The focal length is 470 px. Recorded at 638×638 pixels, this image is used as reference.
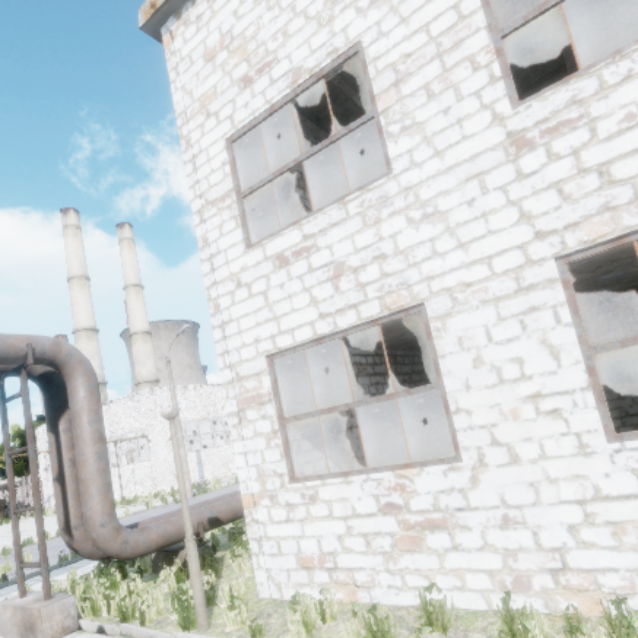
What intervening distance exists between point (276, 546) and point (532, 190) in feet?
20.8

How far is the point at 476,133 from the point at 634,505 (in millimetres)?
4626

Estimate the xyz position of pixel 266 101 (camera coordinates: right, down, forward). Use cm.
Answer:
(-87, -358, 814)

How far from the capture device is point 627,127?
5097mm

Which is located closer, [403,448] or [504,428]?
[504,428]

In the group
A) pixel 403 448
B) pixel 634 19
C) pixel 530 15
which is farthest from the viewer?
pixel 634 19

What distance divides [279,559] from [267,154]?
8.72 meters

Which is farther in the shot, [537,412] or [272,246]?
[272,246]

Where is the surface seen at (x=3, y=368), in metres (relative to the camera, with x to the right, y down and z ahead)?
(-6.20, 1.01, 9.16)

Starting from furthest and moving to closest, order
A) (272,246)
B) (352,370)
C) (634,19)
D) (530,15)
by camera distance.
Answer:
(634,19) > (352,370) > (272,246) > (530,15)

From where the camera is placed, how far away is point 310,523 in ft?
22.9

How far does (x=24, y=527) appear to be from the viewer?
100ft

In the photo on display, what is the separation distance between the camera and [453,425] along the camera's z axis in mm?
5891

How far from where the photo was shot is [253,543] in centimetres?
761

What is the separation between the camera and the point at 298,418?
7.31 meters

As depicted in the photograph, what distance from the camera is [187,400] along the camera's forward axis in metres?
36.5

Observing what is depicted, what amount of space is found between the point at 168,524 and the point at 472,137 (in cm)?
923

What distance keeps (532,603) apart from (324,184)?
1090 cm

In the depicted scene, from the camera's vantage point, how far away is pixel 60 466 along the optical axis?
9413 millimetres

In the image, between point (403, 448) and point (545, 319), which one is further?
point (403, 448)

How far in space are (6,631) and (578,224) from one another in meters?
11.2

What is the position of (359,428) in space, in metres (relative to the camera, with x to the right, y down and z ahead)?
(0.98, 2.66, 10.98)

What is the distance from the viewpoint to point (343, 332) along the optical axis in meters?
6.96
